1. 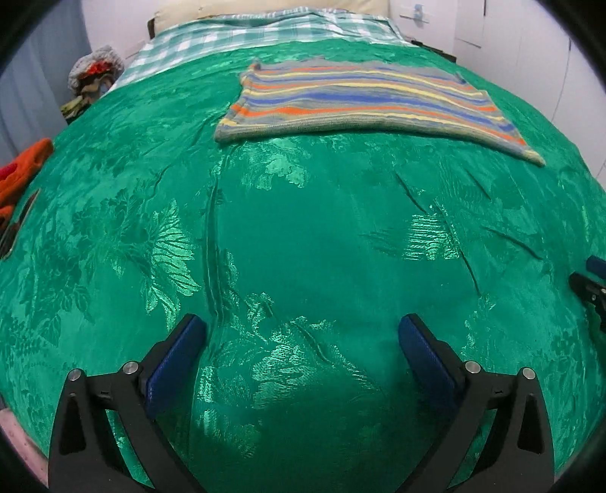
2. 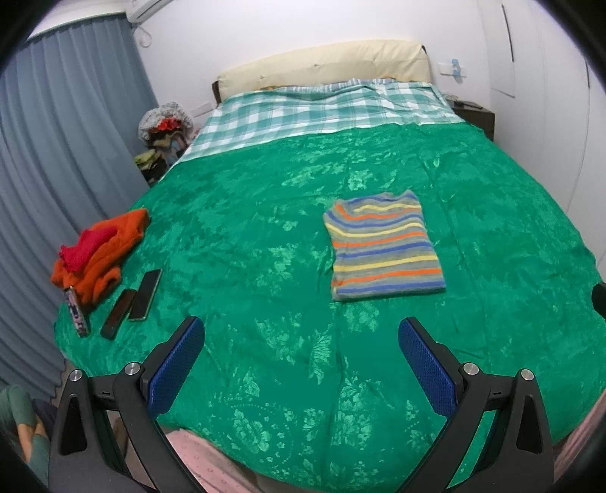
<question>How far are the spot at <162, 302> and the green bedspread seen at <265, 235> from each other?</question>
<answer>10.3 in</answer>
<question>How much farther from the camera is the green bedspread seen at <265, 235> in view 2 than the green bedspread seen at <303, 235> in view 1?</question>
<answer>14.8 in</answer>
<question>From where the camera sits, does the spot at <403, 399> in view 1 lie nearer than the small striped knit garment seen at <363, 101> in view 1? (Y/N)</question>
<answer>Y</answer>
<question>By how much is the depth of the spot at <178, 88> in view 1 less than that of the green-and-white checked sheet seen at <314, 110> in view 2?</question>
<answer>32.1 in</answer>
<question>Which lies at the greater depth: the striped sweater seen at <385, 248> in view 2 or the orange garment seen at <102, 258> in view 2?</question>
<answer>The orange garment</answer>
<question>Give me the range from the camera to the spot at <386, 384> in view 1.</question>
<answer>2.9 in</answer>
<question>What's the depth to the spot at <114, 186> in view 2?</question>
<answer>48.1 in</answer>
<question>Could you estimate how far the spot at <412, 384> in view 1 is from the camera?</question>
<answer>2.8 in</answer>
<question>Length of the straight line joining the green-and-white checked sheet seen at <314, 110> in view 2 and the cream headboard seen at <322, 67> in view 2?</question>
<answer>15.1 in</answer>
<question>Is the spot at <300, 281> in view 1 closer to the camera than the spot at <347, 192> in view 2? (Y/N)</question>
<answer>Y</answer>
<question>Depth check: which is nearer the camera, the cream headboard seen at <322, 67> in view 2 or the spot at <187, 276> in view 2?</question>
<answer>The spot at <187, 276> in view 2</answer>
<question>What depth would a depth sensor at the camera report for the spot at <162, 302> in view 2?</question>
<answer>16.3 in</answer>
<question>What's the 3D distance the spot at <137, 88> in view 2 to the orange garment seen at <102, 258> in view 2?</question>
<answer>77.3 in</answer>
